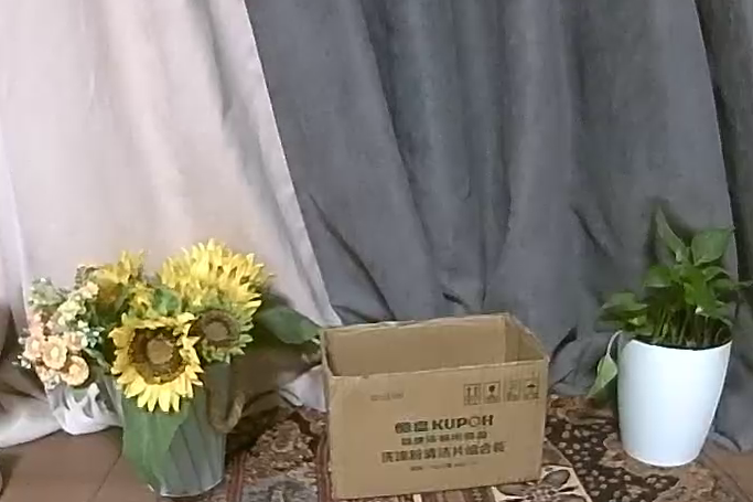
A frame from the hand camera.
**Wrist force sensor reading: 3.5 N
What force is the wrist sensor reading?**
3.5 N

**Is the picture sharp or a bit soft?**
A bit soft

**Looking at the picture, what's the actual width of the open cardboard box at <433, 418>? Roughly is fine.**
0.23 m

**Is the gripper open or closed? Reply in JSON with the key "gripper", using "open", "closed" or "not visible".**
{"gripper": "not visible"}

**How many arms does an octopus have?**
An octopus has eight arms.

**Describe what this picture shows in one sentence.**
An open cardboard box sits on a patterned rug between a metal bucket of sunflowers and a leafy green plant in a white pot, with pale and grey curtains behind.

